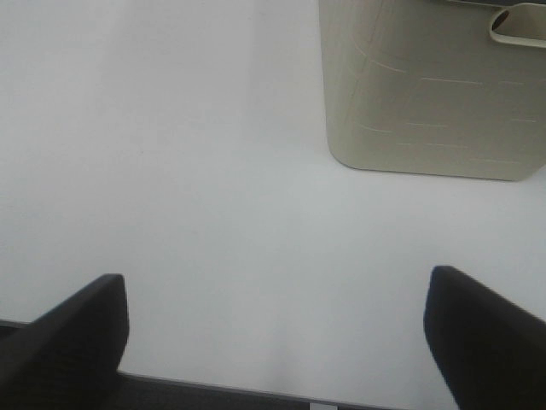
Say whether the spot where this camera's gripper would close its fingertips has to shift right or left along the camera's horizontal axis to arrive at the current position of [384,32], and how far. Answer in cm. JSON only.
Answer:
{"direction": "right", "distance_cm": 7.5}

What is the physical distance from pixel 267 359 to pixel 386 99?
21.9 cm

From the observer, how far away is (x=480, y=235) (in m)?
0.40

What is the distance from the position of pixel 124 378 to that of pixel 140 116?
0.826 feet

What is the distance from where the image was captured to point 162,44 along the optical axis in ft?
1.66

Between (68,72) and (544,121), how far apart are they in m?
0.46

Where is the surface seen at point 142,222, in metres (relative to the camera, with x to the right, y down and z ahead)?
(-0.114, 0.028, 0.373)

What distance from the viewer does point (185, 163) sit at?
0.41 m

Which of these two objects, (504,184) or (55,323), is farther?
(504,184)

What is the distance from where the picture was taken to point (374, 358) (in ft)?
1.08

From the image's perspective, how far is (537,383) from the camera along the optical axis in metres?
0.07

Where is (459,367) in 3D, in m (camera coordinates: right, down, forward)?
(0.045, 0.042, 0.103)

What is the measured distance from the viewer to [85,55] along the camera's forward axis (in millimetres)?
483

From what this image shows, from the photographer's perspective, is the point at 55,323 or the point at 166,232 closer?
the point at 55,323

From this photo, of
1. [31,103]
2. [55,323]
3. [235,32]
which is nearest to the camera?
[55,323]

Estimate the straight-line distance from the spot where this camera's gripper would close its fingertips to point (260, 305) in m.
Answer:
0.23

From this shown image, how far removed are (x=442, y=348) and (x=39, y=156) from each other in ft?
1.30

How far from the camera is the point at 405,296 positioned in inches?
14.10

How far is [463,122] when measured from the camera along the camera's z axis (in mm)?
354

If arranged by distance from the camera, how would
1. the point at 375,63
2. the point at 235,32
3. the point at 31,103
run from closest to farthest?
the point at 375,63 → the point at 31,103 → the point at 235,32

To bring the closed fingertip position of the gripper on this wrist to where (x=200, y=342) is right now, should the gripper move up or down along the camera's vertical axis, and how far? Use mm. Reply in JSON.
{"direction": "down", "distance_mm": 83}

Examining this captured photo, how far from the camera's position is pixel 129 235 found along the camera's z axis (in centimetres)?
36.5

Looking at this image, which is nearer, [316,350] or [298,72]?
[316,350]

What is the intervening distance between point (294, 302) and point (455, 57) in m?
0.22

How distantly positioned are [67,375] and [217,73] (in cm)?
43.7

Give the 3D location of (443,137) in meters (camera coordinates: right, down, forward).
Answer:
(0.148, -0.046, 0.373)

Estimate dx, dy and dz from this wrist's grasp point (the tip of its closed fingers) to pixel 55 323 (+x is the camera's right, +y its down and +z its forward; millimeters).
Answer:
(-45, -4, -31)
